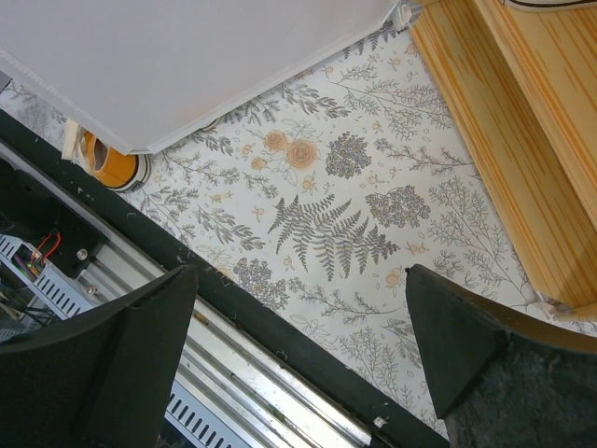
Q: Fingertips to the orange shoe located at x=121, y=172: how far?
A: 395 mm
